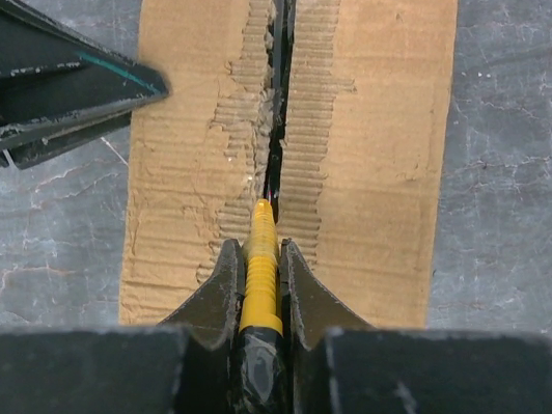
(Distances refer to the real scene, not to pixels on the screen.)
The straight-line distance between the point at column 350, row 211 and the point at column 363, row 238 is 1.4 centimeters.
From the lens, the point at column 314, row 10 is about 18.7 centimeters away.
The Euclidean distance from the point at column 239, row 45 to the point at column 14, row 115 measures 10.4 centimeters.
